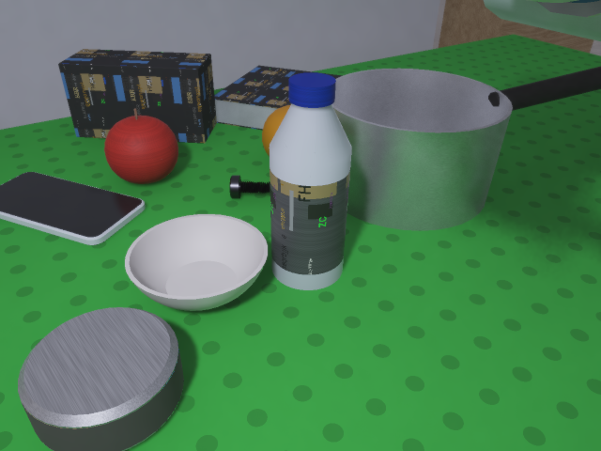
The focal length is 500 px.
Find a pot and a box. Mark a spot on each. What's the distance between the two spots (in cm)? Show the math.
Pot: at (430, 162), depth ≈ 40.9 cm
Box: at (141, 87), depth ≈ 56.3 cm
Difference in the image plane ≈ 30.2 cm
Depth difference = 56.3 - 40.9 = 15.4 cm
Distance = sqrt(difference in the image plane^2 + depth difference^2) = sqrt(30.2^2 + 15.4^2) = 33.9 cm
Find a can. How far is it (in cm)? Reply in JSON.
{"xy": [102, 381], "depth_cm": 26.5}
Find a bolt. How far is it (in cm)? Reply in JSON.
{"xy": [246, 187], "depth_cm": 48.2}
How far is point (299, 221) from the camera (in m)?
0.346
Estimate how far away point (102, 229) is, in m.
0.429
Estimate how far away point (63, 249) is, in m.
0.418
